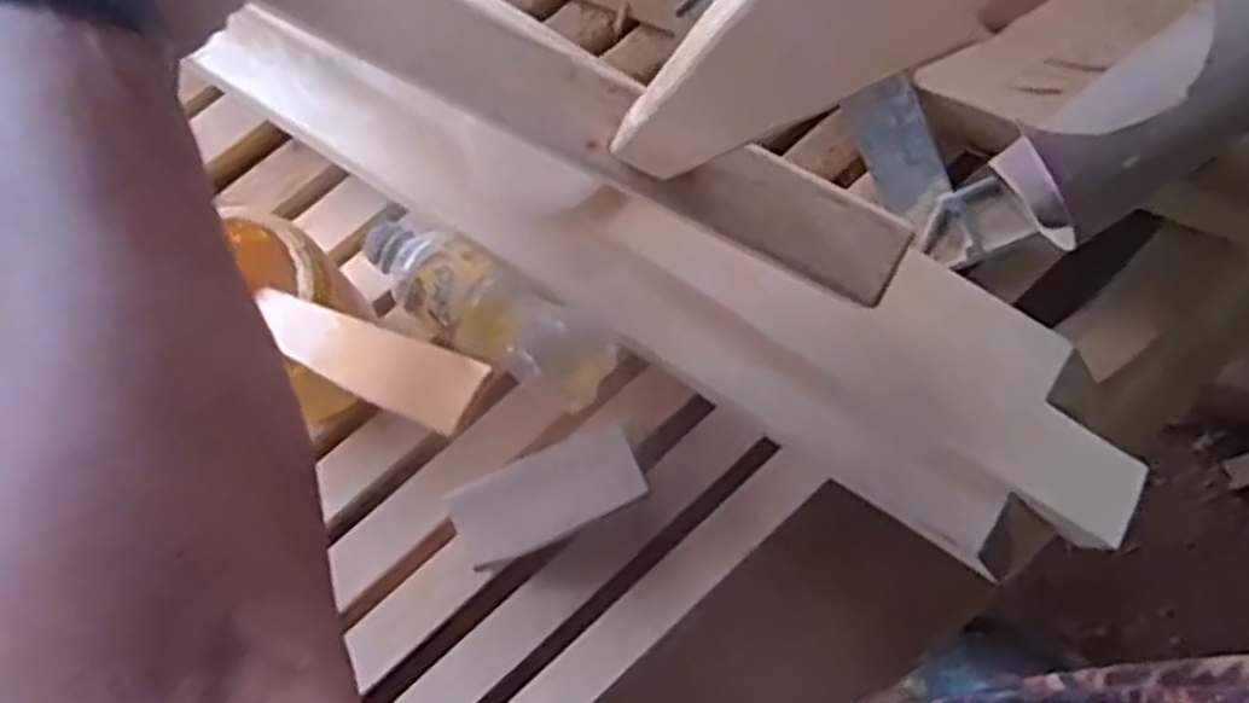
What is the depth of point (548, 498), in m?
0.536
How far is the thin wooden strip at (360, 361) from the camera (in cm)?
41.3
